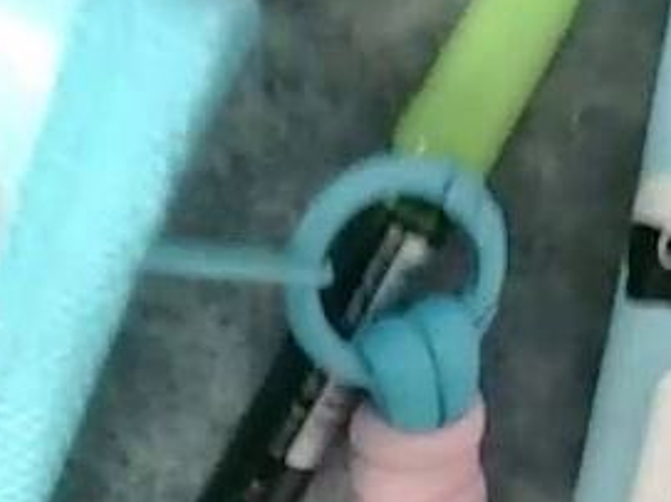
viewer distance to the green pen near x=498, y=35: 0.117 metres.
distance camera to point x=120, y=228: 0.097 metres.
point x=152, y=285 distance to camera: 0.129 metres.
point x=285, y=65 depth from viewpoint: 0.122 metres.
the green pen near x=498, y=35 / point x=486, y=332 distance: 0.033 metres.
